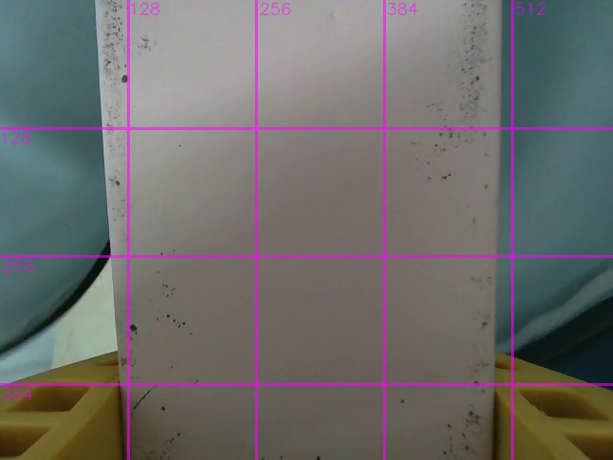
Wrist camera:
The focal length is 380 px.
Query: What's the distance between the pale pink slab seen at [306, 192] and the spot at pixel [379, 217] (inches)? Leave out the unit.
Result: 0.5
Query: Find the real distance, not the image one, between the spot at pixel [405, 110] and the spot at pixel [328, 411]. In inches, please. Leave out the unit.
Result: 2.1
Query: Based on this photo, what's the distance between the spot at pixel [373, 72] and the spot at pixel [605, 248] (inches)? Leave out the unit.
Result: 5.9
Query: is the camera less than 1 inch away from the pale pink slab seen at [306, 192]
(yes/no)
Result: No.
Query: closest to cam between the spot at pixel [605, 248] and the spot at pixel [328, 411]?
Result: spot at pixel [328, 411]
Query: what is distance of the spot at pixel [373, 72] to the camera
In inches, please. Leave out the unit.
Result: 2.5
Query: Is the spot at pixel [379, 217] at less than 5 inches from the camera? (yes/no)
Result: Yes.
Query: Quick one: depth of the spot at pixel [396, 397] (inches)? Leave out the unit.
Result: 2.5
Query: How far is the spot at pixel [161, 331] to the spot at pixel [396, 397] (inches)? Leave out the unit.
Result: 1.7
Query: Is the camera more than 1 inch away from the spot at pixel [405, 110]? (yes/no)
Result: Yes.
